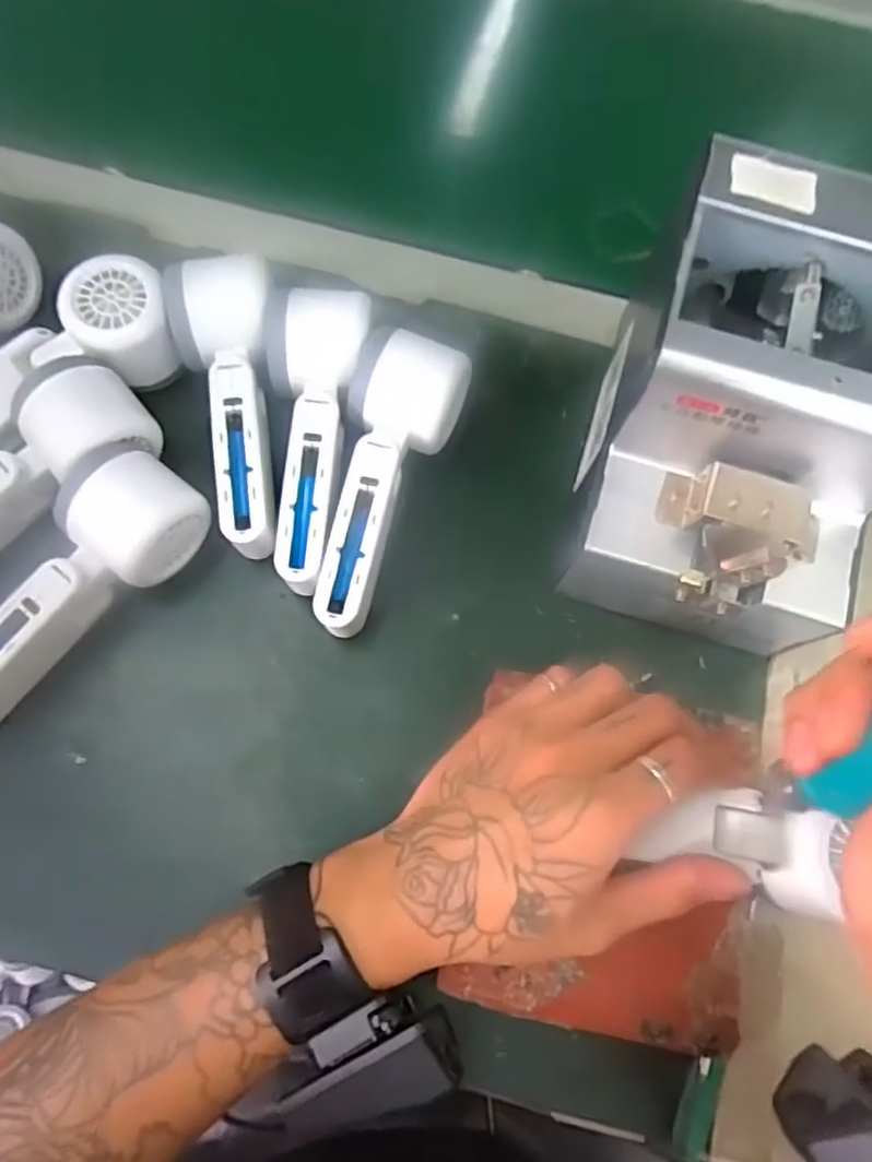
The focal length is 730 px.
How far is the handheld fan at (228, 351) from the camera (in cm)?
39.7
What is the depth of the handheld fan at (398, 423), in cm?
38.4
